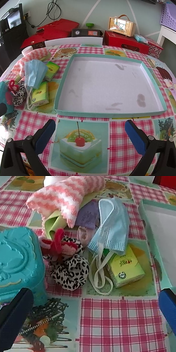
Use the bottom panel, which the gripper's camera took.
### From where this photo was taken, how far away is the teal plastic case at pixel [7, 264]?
12.6 centimetres

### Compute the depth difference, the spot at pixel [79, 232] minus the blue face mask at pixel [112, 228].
4.7 centimetres

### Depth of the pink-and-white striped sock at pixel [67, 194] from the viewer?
20.5 centimetres

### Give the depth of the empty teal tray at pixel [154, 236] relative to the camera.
24.7 centimetres

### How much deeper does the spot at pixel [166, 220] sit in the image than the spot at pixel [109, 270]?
10.1 centimetres

